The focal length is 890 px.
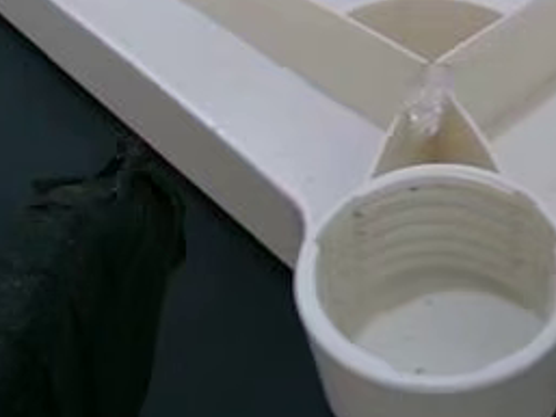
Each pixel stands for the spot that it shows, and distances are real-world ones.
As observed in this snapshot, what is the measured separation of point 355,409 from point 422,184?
4.3cm

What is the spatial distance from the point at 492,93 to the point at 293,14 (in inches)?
2.50

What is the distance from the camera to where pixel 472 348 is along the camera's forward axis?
0.172m

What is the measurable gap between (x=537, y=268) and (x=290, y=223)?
52 mm

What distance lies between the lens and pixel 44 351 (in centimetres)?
7.3

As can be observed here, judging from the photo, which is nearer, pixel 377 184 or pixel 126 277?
pixel 126 277

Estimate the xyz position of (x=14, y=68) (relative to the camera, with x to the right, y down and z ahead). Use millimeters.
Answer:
(-83, -45, 288)

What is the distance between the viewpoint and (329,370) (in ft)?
0.514

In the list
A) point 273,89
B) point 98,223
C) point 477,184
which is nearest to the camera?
point 98,223

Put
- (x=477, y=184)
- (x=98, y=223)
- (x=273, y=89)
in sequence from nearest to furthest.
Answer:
(x=98, y=223)
(x=477, y=184)
(x=273, y=89)

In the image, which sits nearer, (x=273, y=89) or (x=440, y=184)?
(x=440, y=184)

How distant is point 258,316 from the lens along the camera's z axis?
0.197m

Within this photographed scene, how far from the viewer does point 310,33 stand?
24.2 centimetres

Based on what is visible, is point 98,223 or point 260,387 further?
point 260,387

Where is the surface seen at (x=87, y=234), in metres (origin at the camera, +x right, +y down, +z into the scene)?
(-0.017, 0.002, 0.083)

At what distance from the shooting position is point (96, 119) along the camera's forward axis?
0.262 m

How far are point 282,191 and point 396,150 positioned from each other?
0.091 ft

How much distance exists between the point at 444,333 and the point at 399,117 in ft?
0.161

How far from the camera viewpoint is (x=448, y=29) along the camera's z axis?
0.737 ft

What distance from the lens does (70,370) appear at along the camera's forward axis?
7.7 centimetres

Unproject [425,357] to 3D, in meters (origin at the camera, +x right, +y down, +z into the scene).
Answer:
(0.029, 0.029, 0.173)

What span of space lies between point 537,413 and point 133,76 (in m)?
0.130

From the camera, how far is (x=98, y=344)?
0.083 m
